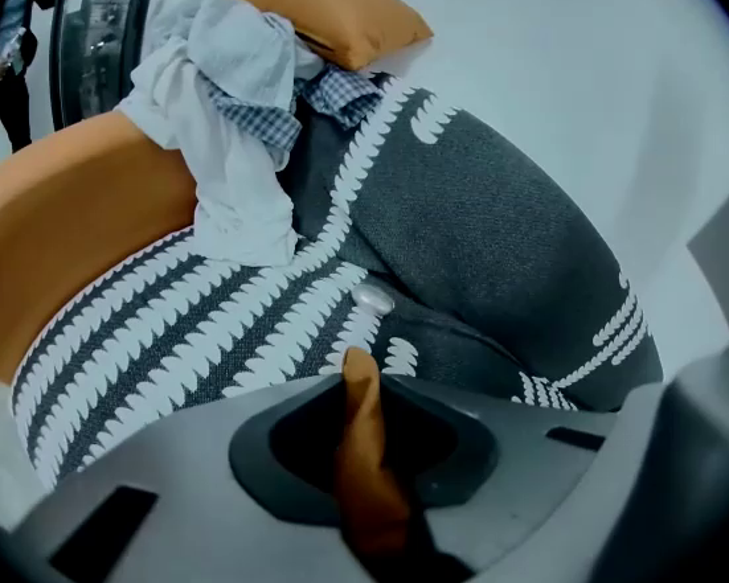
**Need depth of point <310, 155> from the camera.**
Approx. 27.0 centimetres

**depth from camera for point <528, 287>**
Approx. 28.4 centimetres

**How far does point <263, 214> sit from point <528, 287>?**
Approx. 44.4 centimetres

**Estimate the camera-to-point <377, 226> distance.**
Approx. 29.9 centimetres

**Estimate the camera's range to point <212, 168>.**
Approx. 20.1 centimetres

